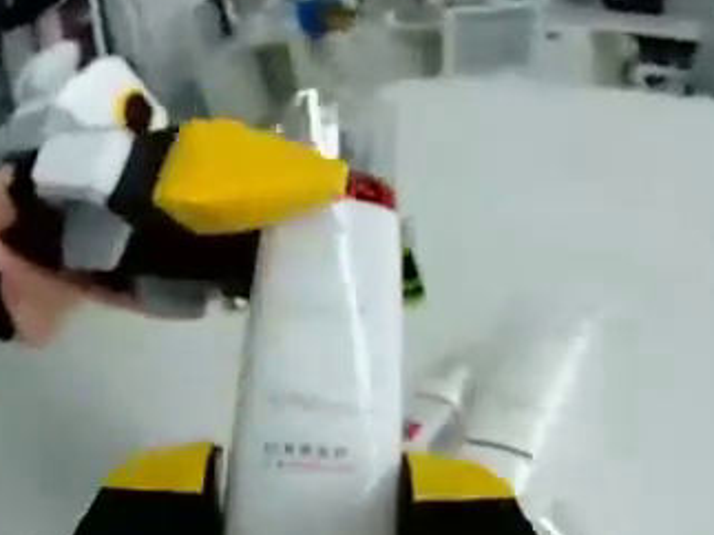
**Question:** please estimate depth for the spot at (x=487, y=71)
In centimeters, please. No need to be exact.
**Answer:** 173 cm

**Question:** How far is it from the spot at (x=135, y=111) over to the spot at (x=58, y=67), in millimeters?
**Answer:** 44 mm

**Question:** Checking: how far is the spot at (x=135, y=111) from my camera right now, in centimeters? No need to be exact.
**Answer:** 19 cm

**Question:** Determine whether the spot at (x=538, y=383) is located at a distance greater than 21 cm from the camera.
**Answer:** yes

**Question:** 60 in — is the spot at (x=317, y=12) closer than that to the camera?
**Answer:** no

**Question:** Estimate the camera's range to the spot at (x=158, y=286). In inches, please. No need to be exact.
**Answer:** 7 in

